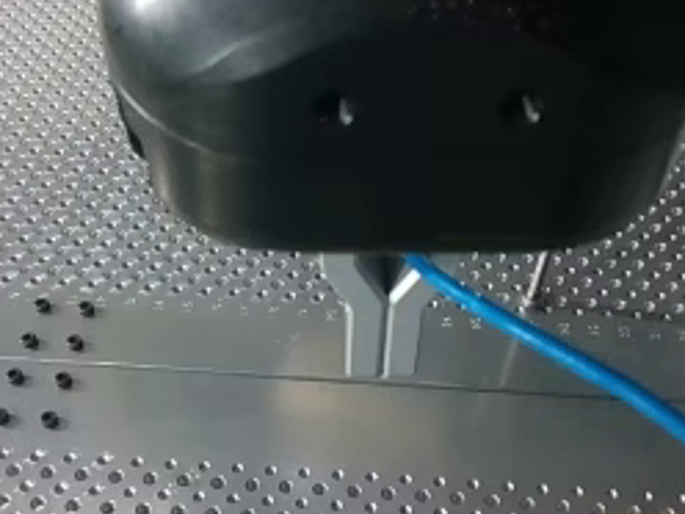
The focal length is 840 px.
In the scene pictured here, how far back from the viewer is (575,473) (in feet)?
1.631

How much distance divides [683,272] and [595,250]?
2.49 inches

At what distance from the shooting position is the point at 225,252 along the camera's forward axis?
614mm

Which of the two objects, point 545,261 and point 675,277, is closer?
point 545,261

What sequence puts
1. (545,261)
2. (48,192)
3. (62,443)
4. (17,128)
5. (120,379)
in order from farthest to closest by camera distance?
1. (17,128)
2. (48,192)
3. (545,261)
4. (120,379)
5. (62,443)

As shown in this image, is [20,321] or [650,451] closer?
[650,451]

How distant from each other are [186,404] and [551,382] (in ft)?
0.770

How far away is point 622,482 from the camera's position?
0.494m

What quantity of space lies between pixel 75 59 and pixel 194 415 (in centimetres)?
41.4

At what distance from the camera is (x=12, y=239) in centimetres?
61.5

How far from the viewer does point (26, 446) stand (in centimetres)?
49.4

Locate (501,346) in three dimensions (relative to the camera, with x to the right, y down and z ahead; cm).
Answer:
(10.6, 6.0, 56.2)

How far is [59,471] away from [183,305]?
0.470 feet

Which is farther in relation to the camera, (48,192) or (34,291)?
(48,192)

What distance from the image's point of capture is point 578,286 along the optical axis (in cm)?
60.4

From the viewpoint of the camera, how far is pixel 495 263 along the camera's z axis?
24.29 inches

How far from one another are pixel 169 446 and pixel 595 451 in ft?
0.846

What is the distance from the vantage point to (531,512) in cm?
47.7

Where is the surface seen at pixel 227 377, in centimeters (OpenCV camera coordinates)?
(-7.4, 7.7, 53.6)

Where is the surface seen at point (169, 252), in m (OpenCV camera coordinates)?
(-0.126, -0.003, 0.612)

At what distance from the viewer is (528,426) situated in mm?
519

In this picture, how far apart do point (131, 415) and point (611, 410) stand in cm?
30.2

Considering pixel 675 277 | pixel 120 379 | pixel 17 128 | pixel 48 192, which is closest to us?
pixel 120 379
